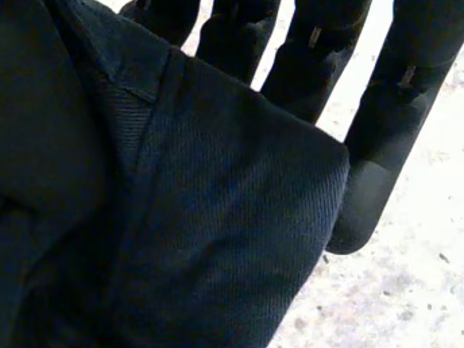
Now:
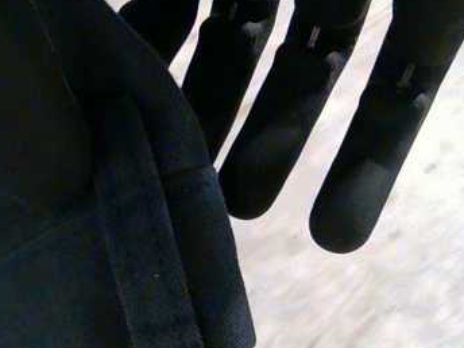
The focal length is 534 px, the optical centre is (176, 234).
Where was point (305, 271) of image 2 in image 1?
out of view
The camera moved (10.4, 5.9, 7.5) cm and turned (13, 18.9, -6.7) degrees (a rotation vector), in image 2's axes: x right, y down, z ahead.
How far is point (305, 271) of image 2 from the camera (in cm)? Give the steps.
Match in image 1: out of view, so can't triangulate
Estimated depth ≈ 60.1 cm
